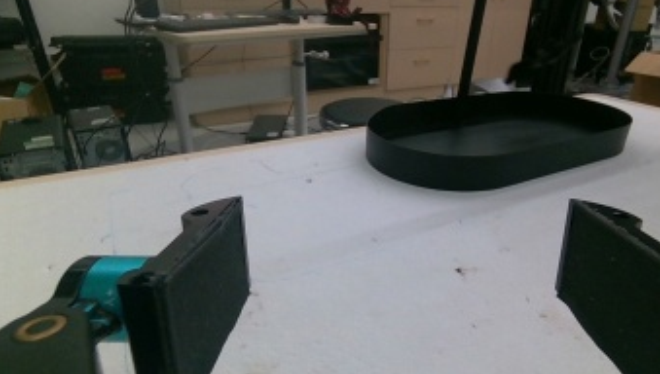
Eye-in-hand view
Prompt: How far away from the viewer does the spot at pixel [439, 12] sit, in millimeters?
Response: About 2810 millimeters from the camera.

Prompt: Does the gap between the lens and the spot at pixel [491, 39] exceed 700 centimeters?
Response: No.

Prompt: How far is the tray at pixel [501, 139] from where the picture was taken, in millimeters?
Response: Its depth is about 444 millimeters.

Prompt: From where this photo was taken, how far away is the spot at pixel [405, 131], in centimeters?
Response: Around 44.9 centimeters.

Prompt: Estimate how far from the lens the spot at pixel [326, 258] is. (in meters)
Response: About 0.252 meters from the camera.

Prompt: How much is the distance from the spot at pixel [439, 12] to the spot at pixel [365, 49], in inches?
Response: Around 22.1 inches.

